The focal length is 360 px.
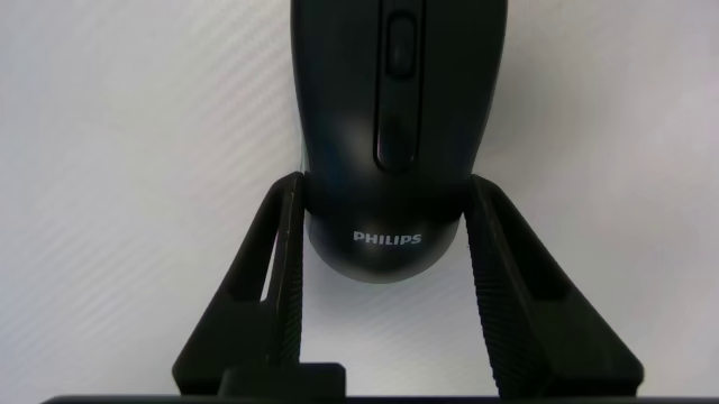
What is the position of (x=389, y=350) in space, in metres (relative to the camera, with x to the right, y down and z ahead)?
(0.018, 0.072, 0.174)

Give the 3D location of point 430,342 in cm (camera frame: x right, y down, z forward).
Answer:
(3.7, 6.8, 17.2)

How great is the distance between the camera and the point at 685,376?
18.1 centimetres

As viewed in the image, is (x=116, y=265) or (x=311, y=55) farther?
(x=116, y=265)

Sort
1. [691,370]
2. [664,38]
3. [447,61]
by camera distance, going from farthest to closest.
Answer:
1. [691,370]
2. [664,38]
3. [447,61]

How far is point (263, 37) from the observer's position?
11.8cm

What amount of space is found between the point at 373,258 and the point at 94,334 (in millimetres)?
148

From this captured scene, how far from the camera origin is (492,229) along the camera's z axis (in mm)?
96

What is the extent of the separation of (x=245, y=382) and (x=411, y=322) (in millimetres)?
118

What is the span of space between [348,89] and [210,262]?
101 millimetres

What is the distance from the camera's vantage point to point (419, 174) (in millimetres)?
100

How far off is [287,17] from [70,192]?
0.108 m

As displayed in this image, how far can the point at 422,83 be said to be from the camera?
0.091 metres

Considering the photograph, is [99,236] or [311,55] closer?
[311,55]

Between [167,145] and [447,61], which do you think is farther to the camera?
[167,145]

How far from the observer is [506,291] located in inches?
3.28

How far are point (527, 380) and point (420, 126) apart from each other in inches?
2.48

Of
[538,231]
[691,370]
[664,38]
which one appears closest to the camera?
[664,38]

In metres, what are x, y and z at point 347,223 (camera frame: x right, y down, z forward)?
(-0.001, 0.007, 0.109)

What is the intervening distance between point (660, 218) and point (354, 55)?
0.142 m

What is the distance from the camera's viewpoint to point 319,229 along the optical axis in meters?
0.117

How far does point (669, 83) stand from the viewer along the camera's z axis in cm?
12.4

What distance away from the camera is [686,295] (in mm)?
161
